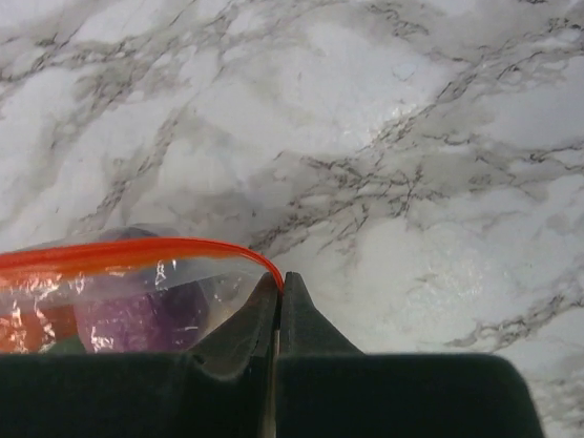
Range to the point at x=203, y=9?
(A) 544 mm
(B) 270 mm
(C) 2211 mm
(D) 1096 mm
B
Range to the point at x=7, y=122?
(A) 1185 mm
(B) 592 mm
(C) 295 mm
C
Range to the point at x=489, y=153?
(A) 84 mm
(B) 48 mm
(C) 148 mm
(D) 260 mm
D
